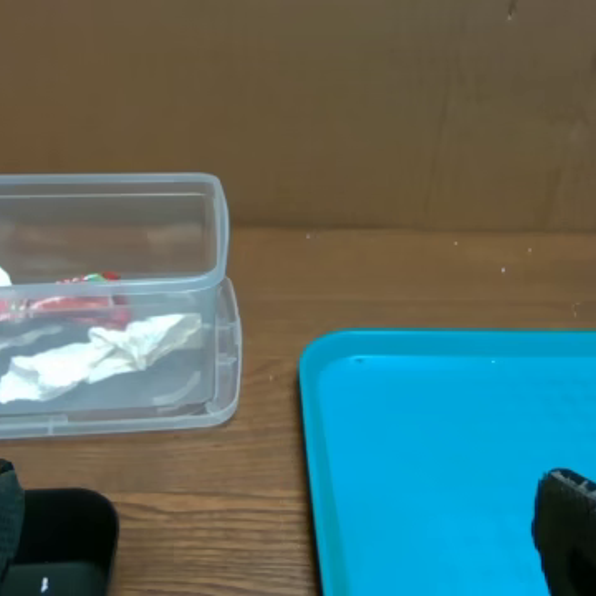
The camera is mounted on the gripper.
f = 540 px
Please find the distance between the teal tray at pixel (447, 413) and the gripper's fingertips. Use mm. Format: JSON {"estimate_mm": 282}
